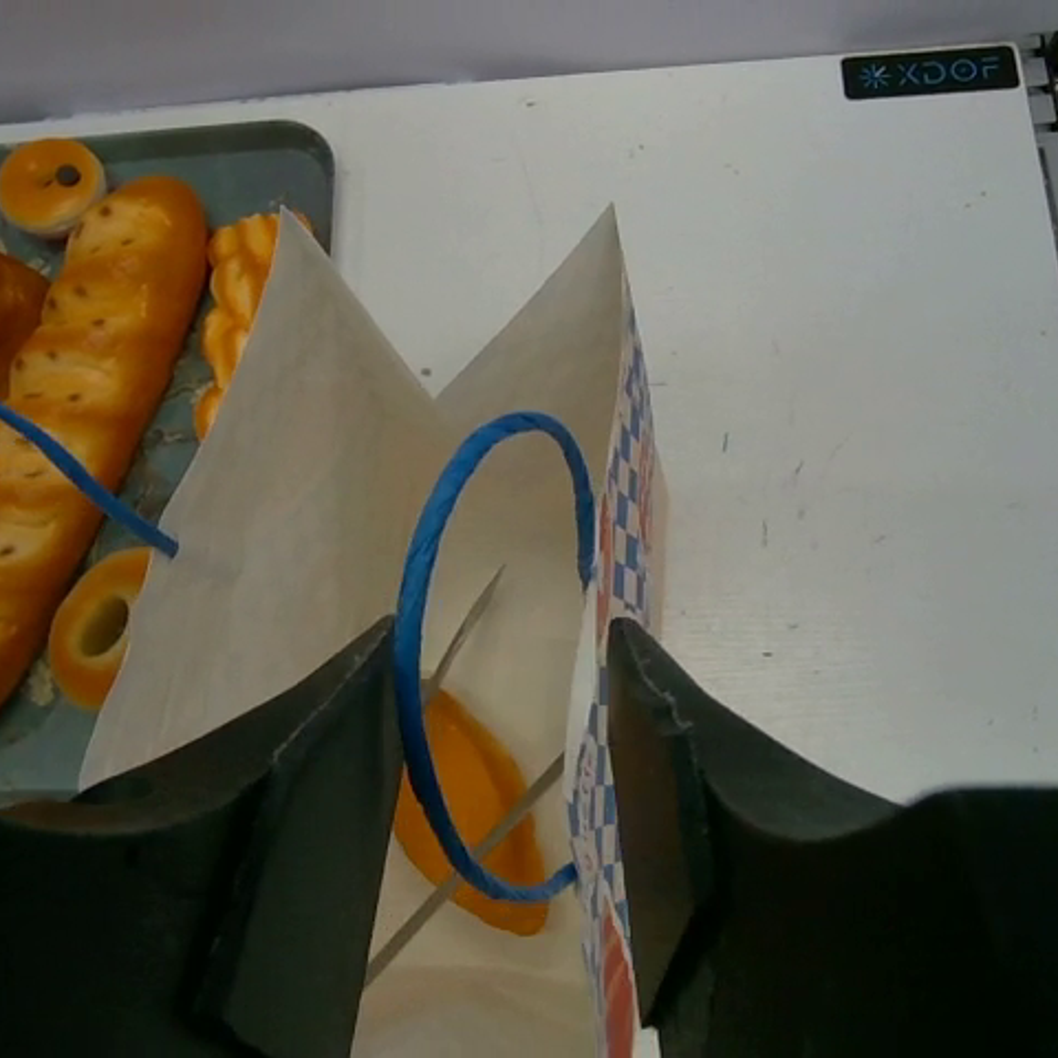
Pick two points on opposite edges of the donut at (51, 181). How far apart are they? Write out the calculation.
True size ≈ 7.0 cm
Opposite edges: (10, 222), (85, 147)
Apparent size = √((85 - 10)² + (222 - 147)²) = 106 px
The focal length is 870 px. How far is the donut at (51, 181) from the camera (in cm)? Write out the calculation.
Depth = focal length × true size / apparent size = 870 × 7.0 / 106 = 57.5 cm
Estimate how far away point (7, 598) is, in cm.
48.1
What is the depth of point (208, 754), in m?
0.087
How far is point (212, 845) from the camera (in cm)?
6.2
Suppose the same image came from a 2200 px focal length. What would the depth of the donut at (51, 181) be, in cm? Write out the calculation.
Depth = focal length × true size / apparent size = 2200 × 7.0 / 106 = 145.3 cm
